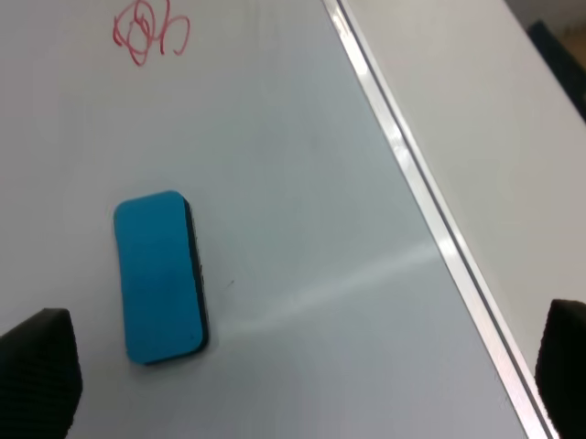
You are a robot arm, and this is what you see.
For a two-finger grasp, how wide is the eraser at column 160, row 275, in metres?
0.057 m
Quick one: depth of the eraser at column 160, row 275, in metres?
0.390 m
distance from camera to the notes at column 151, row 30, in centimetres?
50.7 cm
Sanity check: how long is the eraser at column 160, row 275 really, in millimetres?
124 mm
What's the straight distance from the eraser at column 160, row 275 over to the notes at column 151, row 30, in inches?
9.7 in
